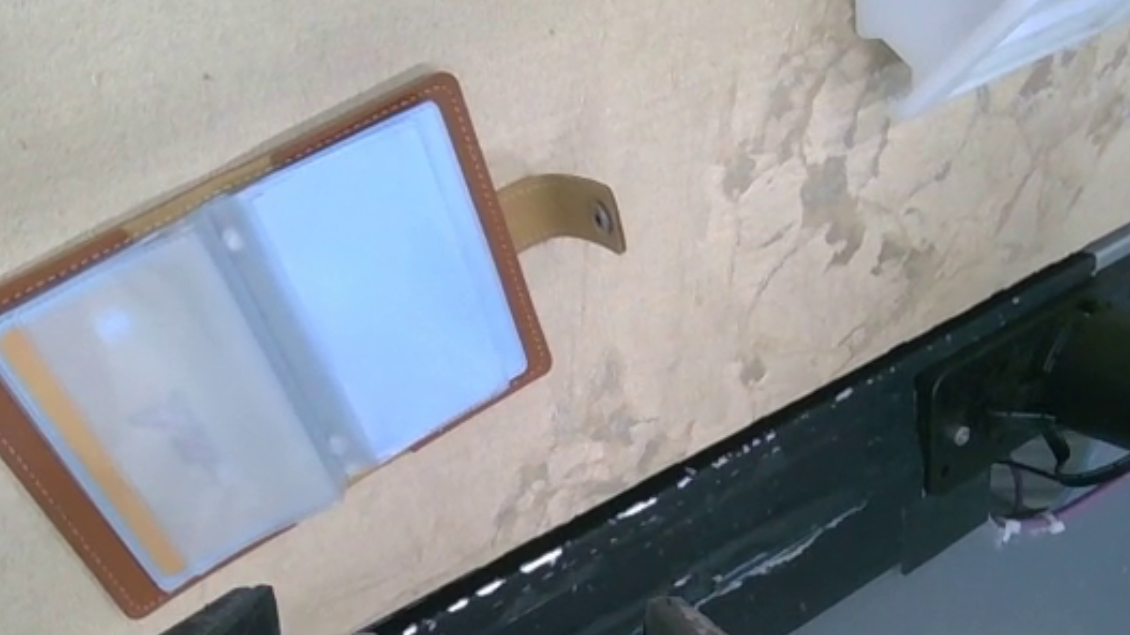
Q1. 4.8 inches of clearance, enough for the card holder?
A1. yes

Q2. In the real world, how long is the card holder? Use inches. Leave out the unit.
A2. 6.8

